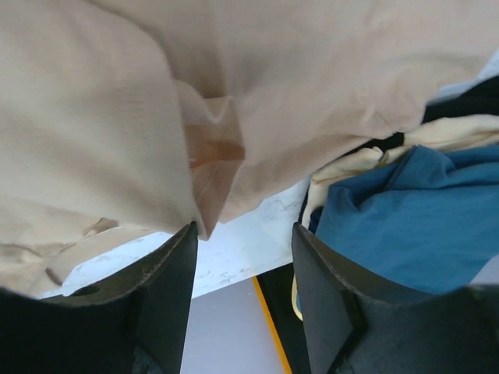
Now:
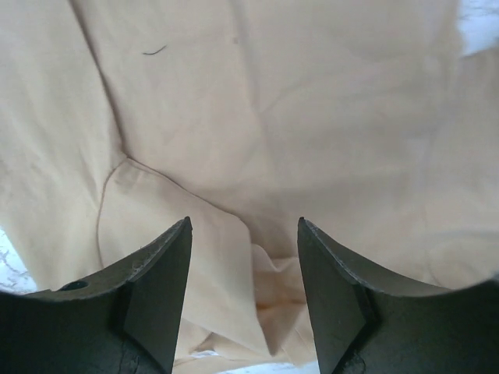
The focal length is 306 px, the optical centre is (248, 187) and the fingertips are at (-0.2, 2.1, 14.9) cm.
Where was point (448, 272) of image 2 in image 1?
[391, 104]
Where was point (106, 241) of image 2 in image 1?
out of view
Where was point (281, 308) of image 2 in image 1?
[207, 167]
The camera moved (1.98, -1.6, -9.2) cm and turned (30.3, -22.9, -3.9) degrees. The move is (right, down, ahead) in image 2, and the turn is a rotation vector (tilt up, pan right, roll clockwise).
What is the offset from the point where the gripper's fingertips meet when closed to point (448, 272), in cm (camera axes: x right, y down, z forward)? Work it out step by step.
Same point in image 1: (391, 104)
Lens distortion: small
With the camera's turn undone = (391, 104) rotated by (-30.3, 22.9, 3.9) degrees = (592, 291)
Shift in x = 592 - 448 = 144 px
Pixels from centre = 592 - 248 = 344 px
Depth = (focal length * move right - pixels from centre * move ahead) / shift = (306 * 1.98 - 344 * (-9.2)) / 144 = (605.88 - (-3164.8)) / 144 = 3770.68 / 144 = 26.2 cm
Right of the camera ≈ 17.4 cm
Down from the camera ≈ 7.4 cm
Offset = (right, down, depth) - fingertips = (17.4, 7.4, 26.2) - (-0.2, 2.1, 14.9) = (17.6, 5.3, 11.3) cm
Between the fingers? no
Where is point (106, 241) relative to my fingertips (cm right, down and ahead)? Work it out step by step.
Same point in image 1: out of view, so can't triangulate
Depth by eye ≈ 24.5 cm
Right of the camera = (x - centre x) * depth / focal length = (106 - 248) * 24.5 / 306 = -11.4 cm
Down from the camera = (y - centre y) * depth / focal length = (241 - 187) * 24.5 / 306 = 4.3 cm
Offset = (right, down, depth) - fingertips = (-11.4, 4.3, 24.5) - (-0.2, 2.1, 14.9) = (-11.2, 2.2, 9.6) cm
Between the fingers? no
